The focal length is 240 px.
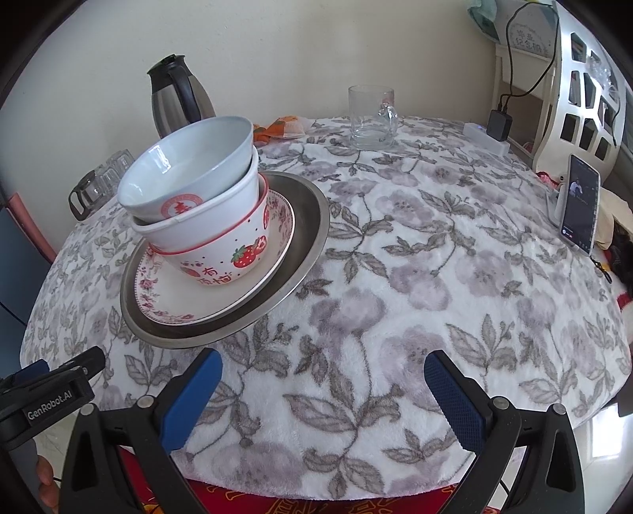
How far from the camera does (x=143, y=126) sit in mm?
484

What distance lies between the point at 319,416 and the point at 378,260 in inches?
6.32

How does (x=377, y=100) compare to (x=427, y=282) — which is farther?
(x=377, y=100)

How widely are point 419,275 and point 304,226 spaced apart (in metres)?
0.123

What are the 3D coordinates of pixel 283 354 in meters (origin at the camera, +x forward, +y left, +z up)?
(0.201, 0.032, -0.065)

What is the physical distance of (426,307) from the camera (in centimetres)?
20.8

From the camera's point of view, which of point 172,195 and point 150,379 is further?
point 150,379

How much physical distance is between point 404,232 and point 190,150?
24.0cm

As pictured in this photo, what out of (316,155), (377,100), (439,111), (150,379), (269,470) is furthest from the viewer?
(439,111)

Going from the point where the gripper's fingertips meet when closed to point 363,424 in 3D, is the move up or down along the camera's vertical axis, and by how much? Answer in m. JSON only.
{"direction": "down", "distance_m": 0.075}

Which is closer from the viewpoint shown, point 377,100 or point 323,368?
point 323,368

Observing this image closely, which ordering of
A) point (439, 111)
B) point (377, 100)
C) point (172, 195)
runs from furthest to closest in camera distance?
point (439, 111) → point (377, 100) → point (172, 195)

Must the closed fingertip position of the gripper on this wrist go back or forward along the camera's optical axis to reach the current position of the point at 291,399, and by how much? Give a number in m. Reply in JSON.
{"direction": "forward", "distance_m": 0.048}

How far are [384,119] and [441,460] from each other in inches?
18.07

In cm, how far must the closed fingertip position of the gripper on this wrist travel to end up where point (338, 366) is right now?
7.0

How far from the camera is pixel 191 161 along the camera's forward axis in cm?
17.2

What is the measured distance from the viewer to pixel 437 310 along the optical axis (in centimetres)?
20.5

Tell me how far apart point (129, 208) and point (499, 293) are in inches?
12.81

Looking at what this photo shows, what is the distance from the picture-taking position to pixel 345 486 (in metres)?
0.130

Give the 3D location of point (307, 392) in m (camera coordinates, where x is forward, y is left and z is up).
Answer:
(0.180, 0.011, -0.091)

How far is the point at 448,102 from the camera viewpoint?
0.478m

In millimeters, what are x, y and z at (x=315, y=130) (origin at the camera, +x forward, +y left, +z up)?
(471, 12, 332)

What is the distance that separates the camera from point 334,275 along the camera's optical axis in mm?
240

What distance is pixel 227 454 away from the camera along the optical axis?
0.151m

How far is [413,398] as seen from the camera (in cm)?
16.4

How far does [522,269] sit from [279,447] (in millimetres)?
311

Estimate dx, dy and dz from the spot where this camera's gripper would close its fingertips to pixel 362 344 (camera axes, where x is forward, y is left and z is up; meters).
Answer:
(0.067, -0.033, -0.018)
